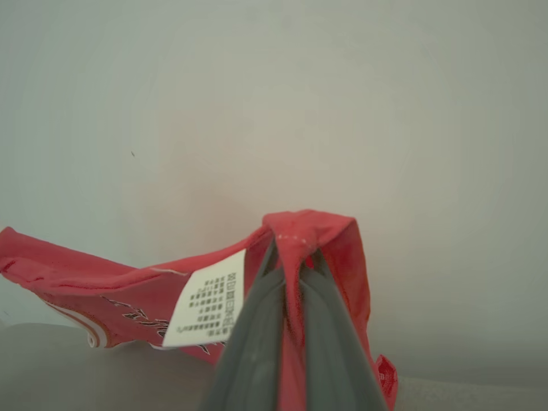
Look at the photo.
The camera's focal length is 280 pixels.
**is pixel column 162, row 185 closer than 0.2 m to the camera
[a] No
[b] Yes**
a

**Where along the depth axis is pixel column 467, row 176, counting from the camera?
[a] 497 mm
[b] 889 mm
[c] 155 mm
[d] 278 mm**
d

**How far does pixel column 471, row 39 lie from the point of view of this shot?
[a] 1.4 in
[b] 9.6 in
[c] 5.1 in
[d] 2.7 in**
b

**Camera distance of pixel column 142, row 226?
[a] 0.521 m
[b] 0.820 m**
a

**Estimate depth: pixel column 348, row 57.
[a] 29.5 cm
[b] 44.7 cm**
a

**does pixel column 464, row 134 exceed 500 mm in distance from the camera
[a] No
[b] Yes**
a

